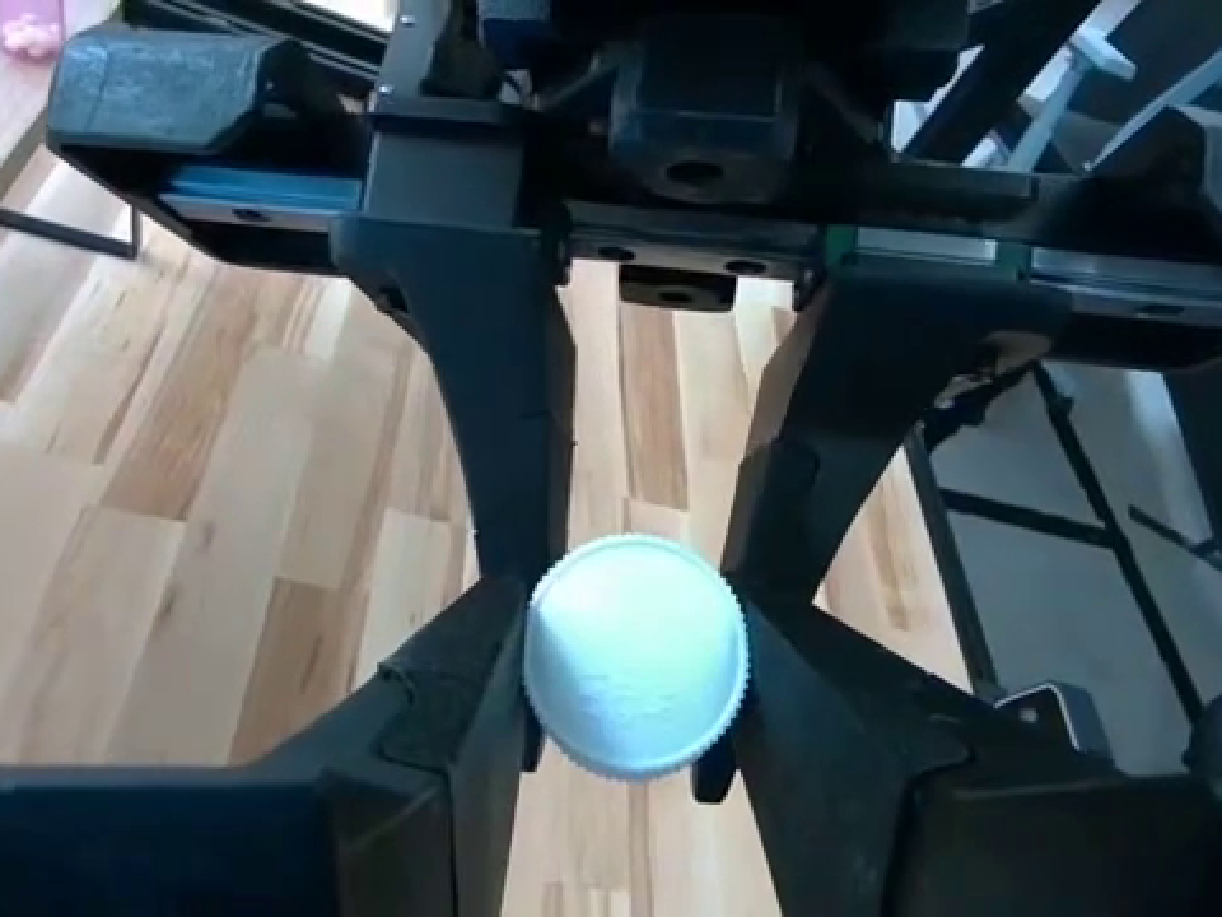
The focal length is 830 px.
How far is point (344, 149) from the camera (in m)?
0.115
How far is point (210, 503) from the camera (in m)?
0.385
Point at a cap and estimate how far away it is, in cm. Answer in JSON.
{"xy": [635, 635], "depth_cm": 9.1}
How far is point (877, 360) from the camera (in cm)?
11.9
